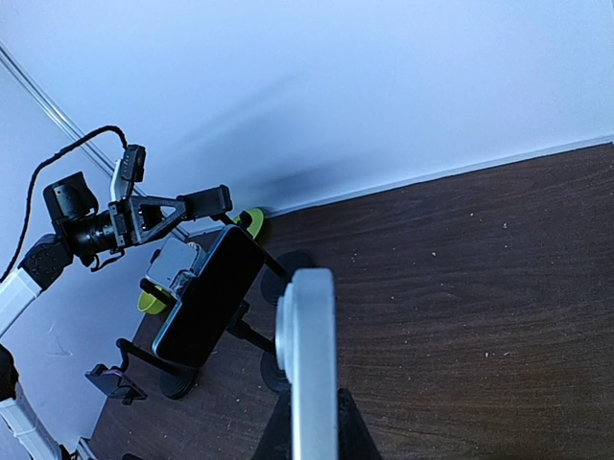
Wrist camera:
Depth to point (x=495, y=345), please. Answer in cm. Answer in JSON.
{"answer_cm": 31.4}

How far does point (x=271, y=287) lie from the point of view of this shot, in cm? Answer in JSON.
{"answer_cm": 57.6}

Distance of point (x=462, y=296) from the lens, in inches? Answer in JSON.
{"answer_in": 14.9}

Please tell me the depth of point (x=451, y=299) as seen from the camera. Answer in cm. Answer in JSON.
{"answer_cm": 38.7}

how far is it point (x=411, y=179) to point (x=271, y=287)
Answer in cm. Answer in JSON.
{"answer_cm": 32.5}

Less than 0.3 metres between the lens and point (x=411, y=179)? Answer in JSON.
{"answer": false}

